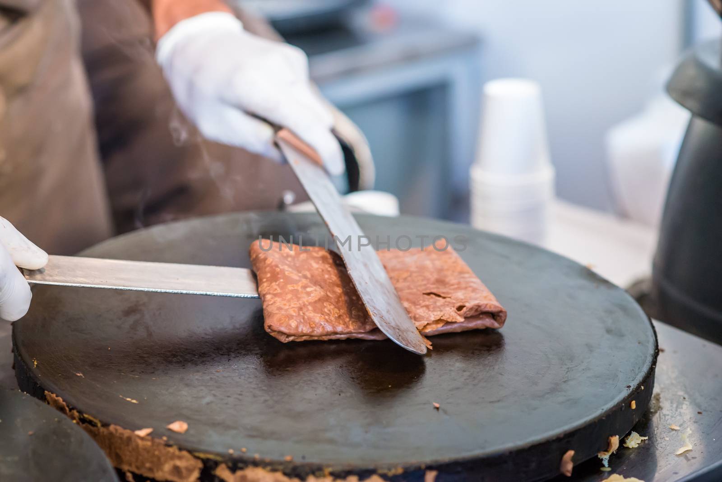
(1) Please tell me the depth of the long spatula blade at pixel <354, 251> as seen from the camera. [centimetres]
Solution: 64.2 centimetres
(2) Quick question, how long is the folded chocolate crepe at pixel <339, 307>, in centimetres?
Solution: 14.3 centimetres
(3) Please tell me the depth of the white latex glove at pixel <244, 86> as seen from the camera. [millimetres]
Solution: 814 millimetres
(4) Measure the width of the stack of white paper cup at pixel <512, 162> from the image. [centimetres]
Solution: 7.3 centimetres
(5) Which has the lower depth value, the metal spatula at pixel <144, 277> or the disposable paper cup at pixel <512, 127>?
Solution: the metal spatula
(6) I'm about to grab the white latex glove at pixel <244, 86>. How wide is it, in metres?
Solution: 0.094 metres
